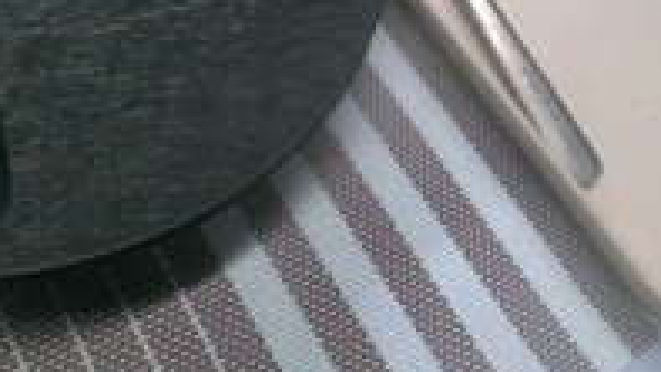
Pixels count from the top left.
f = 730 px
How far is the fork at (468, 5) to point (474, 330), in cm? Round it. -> The Euclidean distance from the fork at (468, 5) to point (474, 330) measures 10cm.
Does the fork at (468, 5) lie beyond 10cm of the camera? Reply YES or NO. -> YES
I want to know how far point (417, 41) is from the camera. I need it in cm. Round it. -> In camera coordinates, point (417, 41) has a depth of 22cm.
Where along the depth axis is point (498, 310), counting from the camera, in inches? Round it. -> The depth of point (498, 310) is 7in.
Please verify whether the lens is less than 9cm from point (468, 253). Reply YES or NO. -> NO
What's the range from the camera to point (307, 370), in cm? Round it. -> Measured from the camera, point (307, 370) is 17cm away.
